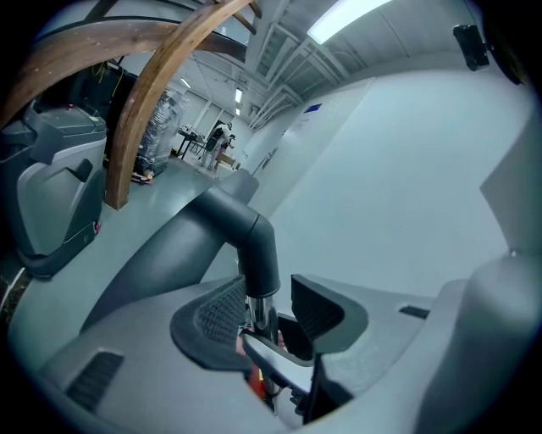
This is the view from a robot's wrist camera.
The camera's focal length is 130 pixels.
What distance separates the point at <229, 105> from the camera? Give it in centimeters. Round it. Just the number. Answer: 399
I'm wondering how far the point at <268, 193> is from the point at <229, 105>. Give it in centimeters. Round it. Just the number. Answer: 517
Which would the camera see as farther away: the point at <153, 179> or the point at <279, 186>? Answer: point at <153, 179>
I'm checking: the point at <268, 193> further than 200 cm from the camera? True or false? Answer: False
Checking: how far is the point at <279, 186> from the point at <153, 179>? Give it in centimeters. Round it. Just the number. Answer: 167
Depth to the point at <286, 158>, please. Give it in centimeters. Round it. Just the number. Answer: 126
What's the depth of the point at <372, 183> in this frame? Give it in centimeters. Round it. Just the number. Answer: 48
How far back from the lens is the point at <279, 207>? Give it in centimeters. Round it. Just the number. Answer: 100
